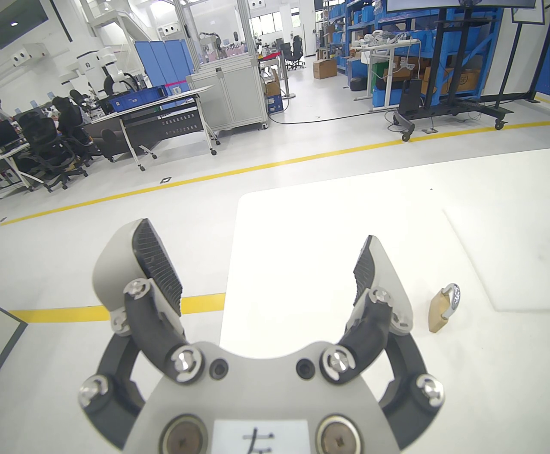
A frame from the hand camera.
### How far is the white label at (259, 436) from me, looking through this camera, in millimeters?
46 mm or so.

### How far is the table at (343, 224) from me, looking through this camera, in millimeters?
389 mm or so.

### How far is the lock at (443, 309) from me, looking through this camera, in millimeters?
224 mm or so.

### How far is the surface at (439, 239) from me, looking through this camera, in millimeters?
324 mm or so.

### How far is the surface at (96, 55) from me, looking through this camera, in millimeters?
2836 mm or so.

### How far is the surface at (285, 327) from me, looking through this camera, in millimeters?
278 mm or so.

